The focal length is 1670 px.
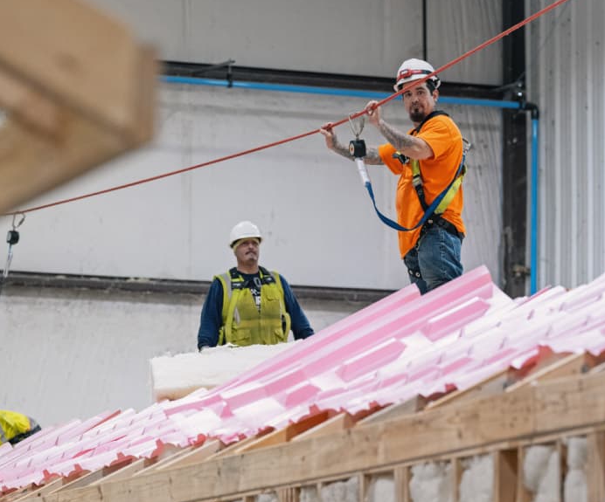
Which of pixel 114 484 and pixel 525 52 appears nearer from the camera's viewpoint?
pixel 114 484

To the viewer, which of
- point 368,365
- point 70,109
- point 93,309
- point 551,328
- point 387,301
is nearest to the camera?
point 70,109

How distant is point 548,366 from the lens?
660 cm

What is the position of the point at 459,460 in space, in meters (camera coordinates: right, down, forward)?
(0.63, 0.85, 6.70)

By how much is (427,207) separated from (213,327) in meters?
4.24

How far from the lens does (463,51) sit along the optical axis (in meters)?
20.8

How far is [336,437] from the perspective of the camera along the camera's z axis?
7552mm

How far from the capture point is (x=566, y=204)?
1985cm

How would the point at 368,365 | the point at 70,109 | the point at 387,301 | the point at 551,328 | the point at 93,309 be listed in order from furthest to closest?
the point at 93,309, the point at 387,301, the point at 368,365, the point at 551,328, the point at 70,109

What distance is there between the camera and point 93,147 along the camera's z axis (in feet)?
11.3

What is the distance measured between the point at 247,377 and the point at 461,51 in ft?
35.0

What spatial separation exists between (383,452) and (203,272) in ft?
41.3

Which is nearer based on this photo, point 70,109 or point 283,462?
point 70,109

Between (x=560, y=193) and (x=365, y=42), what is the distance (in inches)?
120

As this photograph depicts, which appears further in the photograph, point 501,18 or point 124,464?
point 501,18

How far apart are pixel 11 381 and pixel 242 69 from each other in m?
4.60

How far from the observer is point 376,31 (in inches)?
813

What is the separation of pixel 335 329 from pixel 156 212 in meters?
8.74

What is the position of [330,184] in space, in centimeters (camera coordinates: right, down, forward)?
(33, -81, 2025)

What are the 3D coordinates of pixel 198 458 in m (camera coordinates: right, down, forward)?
(-0.56, 1.12, 8.96)

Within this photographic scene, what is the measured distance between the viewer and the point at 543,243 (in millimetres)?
20357

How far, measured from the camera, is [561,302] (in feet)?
27.4

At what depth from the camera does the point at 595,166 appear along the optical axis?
19149 mm
